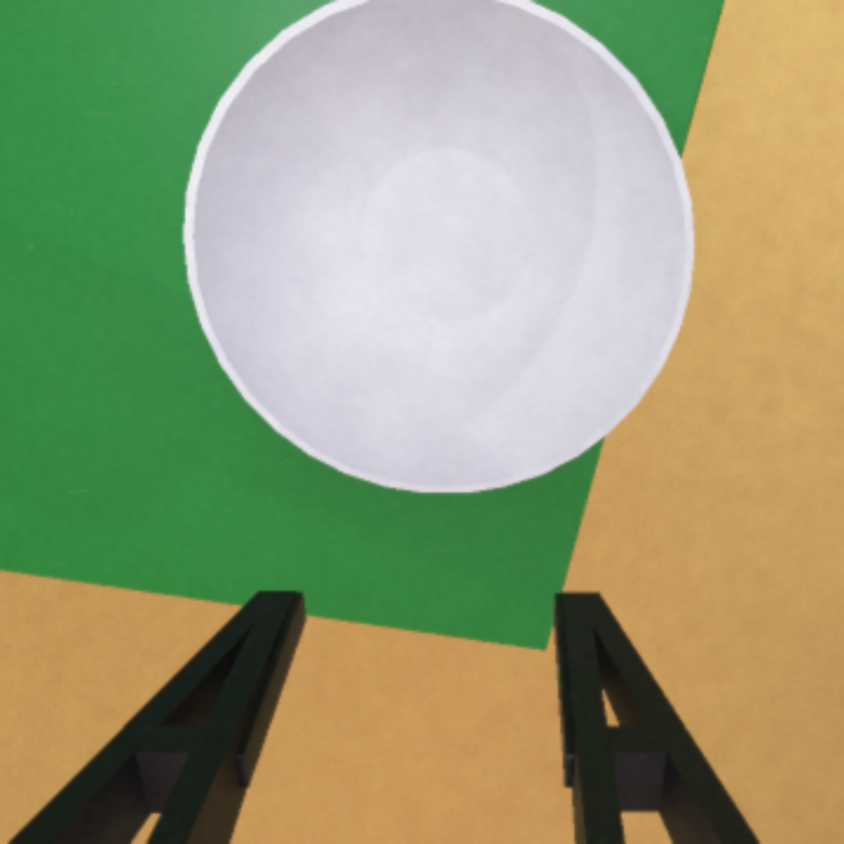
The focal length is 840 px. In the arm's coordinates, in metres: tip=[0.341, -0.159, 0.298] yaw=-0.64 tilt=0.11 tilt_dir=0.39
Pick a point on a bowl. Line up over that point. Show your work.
Bowl: pixel (439, 240)
Where the gripper would land: (453, 251)
Error right in the image ≈ -0.006 m
Error up in the image ≈ 0.005 m
Image right, in the arm's axes = (cos(yaw), sin(yaw)) = (cos(-0.64), sin(-0.64)) = (0.802, -0.597)
Image up, in the arm's axes = (-sin(yaw), cos(yaw)) = (0.597, 0.802)
Move = error right × image right + error up × image up = -0.006 × (0.802, -0.597) + 0.005 × (0.597, 0.802) = (-0.002, 0.008) m
New position = tip + move = (0.341, -0.159) + (-0.002, 0.008) = (0.339, -0.151) m
Length of the move = √((-0.002)² + 0.008²) = 0.008 m
Lined up before moving (within 0.02 m)? 0.008 < 0.02, so yes
